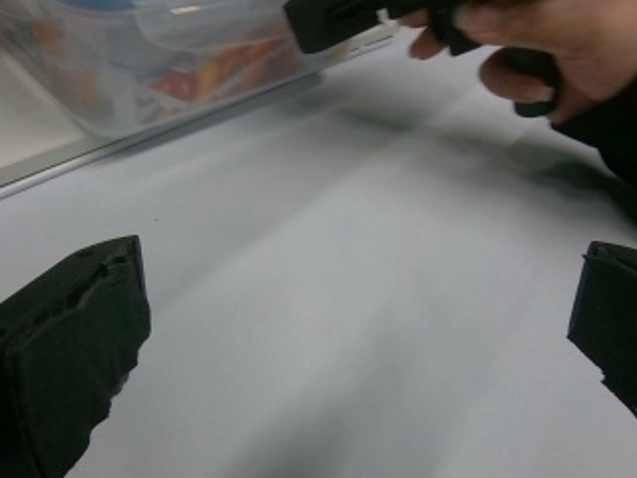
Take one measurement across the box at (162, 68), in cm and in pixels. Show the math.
Real size ≈ 16.4 cm
Opposite edges: (26, 68), (321, 68)
Size in pixels = 321 - 26 = 295 px
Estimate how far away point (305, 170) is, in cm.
23.7
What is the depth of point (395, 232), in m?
0.222
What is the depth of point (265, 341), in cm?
16.5
